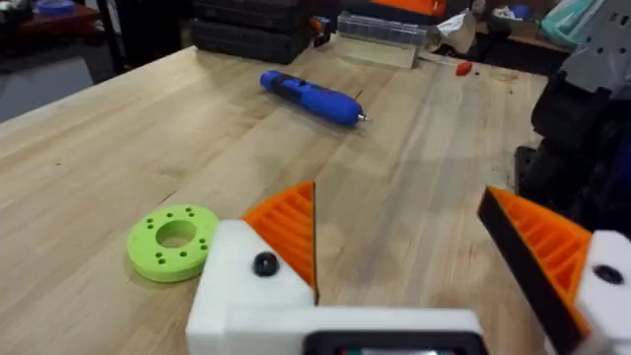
<question>Depth estimate for the spot at (413, 267), please. (Unit: metres) Leave out the unit.</question>
<answer>0.364</answer>
<question>Pick the farther one: the spot at (205, 337) or the spot at (133, 205).</question>
<answer>spot at (133, 205)</answer>
<question>Which is closer: the spot at (160, 230), the spot at (149, 306)?</question>
<answer>spot at (149, 306)</answer>
<question>Let me know how far beyond the spot at (378, 336) the spot at (181, 25) sits along the viewing direction. (Unit: metres) Leave out the unit.</question>
<answer>2.333</answer>
